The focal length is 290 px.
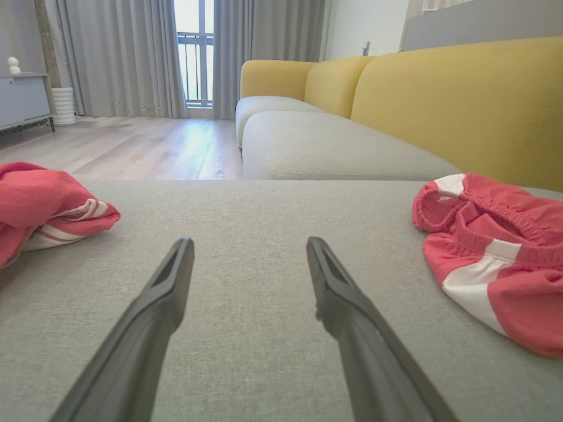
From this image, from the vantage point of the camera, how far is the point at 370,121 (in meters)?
1.50

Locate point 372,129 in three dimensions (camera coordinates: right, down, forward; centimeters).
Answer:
(36.7, -33.2, 123.3)

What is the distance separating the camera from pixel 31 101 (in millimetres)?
2104

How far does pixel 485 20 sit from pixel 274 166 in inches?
46.06

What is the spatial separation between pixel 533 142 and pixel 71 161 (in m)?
2.18

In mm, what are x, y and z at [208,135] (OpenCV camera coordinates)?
(-696, -725, 2702)

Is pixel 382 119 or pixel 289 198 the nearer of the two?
pixel 289 198

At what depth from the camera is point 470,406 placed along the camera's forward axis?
0.18 meters

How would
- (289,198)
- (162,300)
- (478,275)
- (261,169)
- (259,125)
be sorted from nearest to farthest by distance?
(162,300) → (478,275) → (289,198) → (261,169) → (259,125)

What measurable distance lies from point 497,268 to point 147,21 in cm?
399.8

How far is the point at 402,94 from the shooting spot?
123.1cm

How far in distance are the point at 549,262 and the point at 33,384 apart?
15.04 inches

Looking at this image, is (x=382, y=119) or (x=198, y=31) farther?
(x=198, y=31)

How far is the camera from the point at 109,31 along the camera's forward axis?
307.6cm

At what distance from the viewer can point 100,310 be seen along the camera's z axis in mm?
203

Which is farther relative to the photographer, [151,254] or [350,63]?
[350,63]

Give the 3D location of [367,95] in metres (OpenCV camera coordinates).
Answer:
(0.436, -0.595, 1.547)

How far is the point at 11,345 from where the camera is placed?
16.8cm

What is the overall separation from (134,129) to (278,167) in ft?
8.40

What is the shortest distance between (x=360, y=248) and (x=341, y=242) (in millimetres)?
21

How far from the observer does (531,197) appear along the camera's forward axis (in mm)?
309

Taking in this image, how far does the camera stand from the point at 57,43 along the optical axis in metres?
2.90

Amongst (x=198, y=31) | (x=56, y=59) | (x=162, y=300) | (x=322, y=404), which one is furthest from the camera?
(x=198, y=31)
